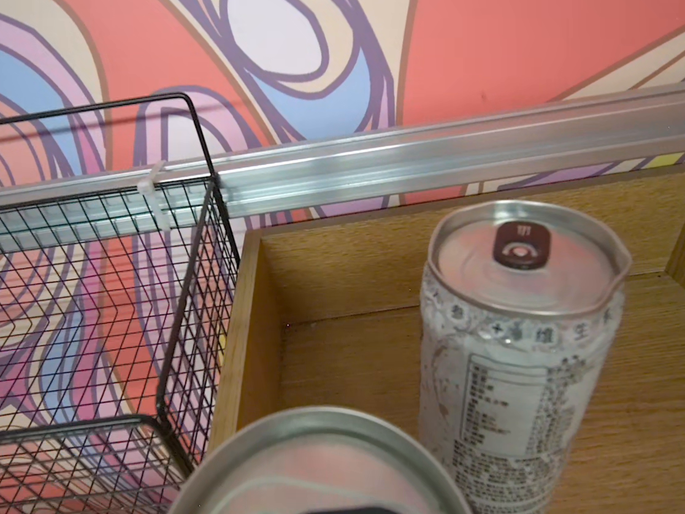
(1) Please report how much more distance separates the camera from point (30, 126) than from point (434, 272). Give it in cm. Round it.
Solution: 15 cm
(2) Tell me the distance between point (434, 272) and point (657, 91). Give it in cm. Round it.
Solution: 24 cm
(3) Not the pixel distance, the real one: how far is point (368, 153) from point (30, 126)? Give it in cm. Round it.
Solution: 22 cm
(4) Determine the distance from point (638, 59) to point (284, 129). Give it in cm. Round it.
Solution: 22 cm
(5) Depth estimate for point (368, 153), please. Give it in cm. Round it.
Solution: 25 cm
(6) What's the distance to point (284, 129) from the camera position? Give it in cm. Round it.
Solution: 28 cm
